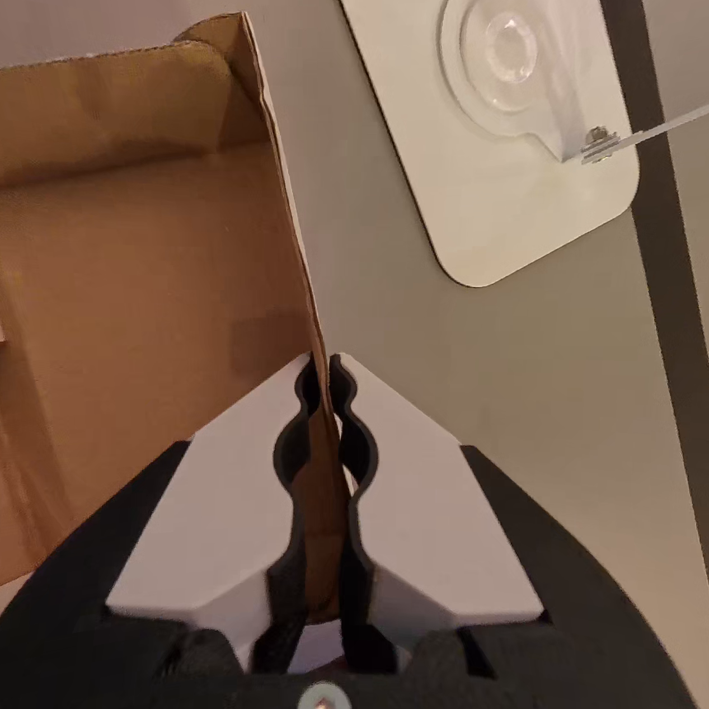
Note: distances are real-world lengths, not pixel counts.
The Euclidean distance from point (x=115, y=248) to point (x=395, y=206) measures 15.8 centimeters.
The Euclidean distance from point (x=101, y=27) to point (x=667, y=467) measures 44.5 centimeters.
The Euclidean distance from point (x=309, y=85) to point (x=397, y=206) measures 7.4 centimeters.
The camera's distance to point (x=397, y=206) comes out to 26.4 centimeters.
